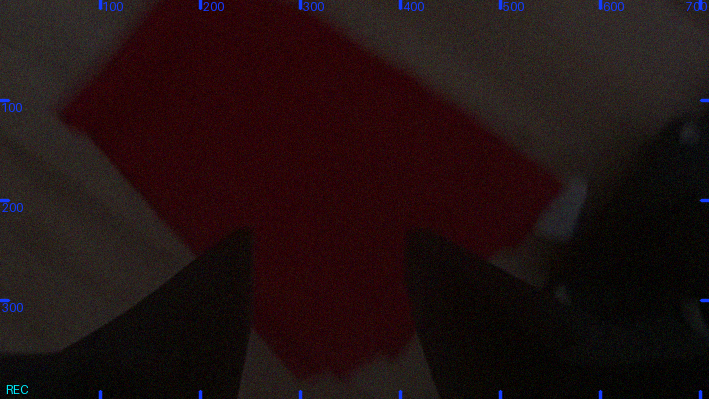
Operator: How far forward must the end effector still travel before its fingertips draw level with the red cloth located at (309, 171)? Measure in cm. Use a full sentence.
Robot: In the gripper's forward direction, the gap from the tips to the red cloth located at (309, 171) measures 15.2 centimetres.
